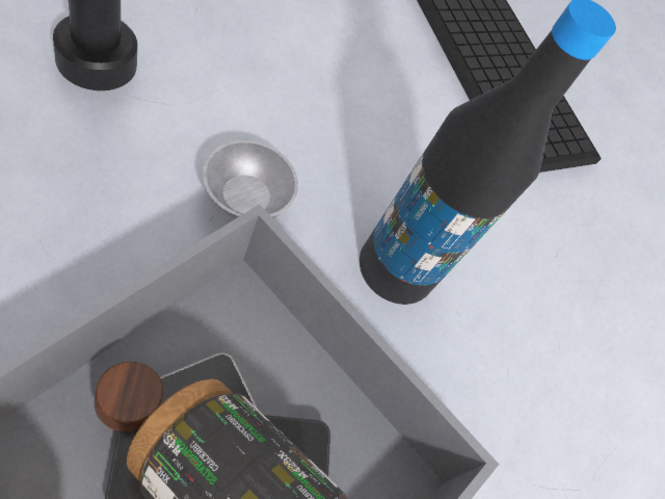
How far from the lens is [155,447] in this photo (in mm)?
374

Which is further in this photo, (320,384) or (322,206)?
(322,206)

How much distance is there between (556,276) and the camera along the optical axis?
651 mm

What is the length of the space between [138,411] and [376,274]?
226 millimetres

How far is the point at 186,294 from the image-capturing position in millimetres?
522

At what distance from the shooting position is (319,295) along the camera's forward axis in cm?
49.6

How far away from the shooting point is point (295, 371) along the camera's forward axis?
0.522m

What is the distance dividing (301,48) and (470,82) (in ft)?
0.642

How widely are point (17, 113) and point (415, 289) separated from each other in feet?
1.224

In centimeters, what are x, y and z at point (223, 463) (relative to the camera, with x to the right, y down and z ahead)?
(-5.9, 11.7, 35.9)

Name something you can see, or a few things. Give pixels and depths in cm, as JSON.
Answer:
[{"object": "cylinder", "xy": [127, 395], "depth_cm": 44.0}, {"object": "jar", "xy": [220, 451], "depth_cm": 36.3}, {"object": "bottle", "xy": [478, 163], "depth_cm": 42.1}, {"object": "bowl", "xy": [249, 178], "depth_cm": 59.9}]

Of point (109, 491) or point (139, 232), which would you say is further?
point (139, 232)

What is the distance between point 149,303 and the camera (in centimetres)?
47.6

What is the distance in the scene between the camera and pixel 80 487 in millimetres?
441

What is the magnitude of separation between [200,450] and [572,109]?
0.610 m

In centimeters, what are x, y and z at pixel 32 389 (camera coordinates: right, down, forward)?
(-20.0, 9.3, 44.4)

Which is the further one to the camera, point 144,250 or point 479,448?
point 144,250

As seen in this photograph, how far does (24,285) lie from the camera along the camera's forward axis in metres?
0.500
